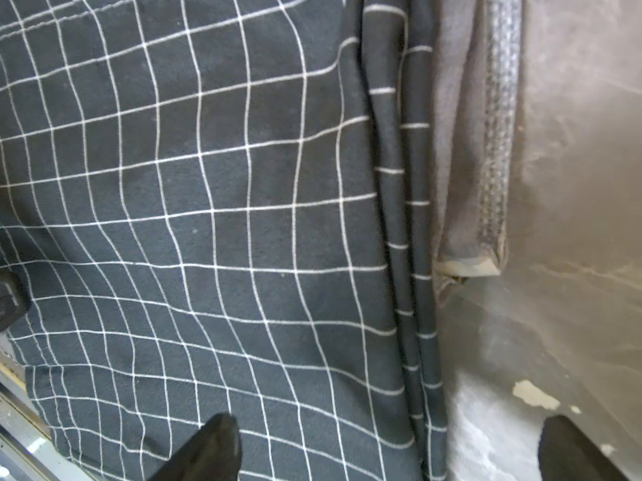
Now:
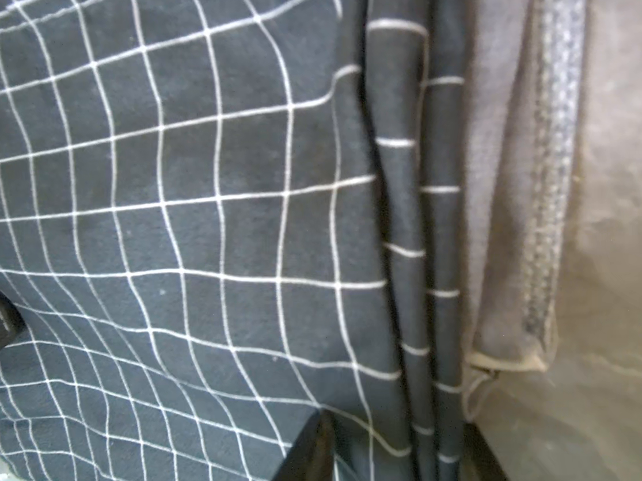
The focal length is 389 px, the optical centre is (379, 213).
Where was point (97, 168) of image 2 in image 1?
[143, 129]
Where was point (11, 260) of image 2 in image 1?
[57, 215]
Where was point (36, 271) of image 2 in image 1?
[81, 222]
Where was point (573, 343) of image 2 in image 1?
[521, 256]
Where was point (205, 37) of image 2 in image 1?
[238, 22]
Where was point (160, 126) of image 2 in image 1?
[200, 93]
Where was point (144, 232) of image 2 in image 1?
[182, 179]
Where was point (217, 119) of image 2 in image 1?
[247, 86]
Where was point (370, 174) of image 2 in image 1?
[365, 115]
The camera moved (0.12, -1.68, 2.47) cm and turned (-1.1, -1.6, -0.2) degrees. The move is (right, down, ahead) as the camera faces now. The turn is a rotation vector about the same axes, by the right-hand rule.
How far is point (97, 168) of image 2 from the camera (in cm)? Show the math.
Same point in image 1: (143, 129)
Lens distortion: small
Without the rotation = (143, 129) rotated by (1.1, 1.6, 0.2) degrees = (157, 122)
Disparity in x = 157 - 97 = 60 px
Pixels from centre = 157 - 379 = -222 px
Depth = (focal length * move right - pixels from centre * move ahead) / disparity = (389 * 0.12 - (-222) * 2.47) / 60 = (46.68 - (-548.34)) / 60 = 595.02 / 60 = 9.9 cm
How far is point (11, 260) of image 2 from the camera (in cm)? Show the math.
Same point in image 1: (57, 215)
Lens distortion: small
Without the rotation = (57, 215) rotated by (1.1, 1.6, 0.2) degrees = (75, 206)
Disparity in x = 75 - 11 = 64 px
Pixels from centre = 75 - 379 = -304 px
Depth = (focal length * move right - pixels from centre * move ahead) / disparity = (389 * 0.12 - (-304) * 2.47) / 64 = (46.68 - (-750.88)) / 64 = 797.56 / 64 = 12.5 cm
